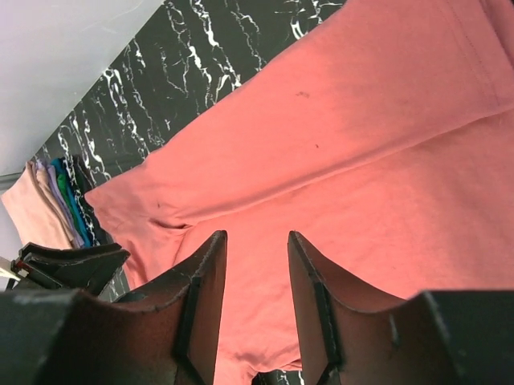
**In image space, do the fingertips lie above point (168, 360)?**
Yes.

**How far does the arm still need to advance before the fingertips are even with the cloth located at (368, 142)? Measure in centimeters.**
Approximately 13.9 cm.

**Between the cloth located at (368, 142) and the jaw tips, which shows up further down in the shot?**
The jaw tips.

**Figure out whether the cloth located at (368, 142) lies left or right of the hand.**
Right.

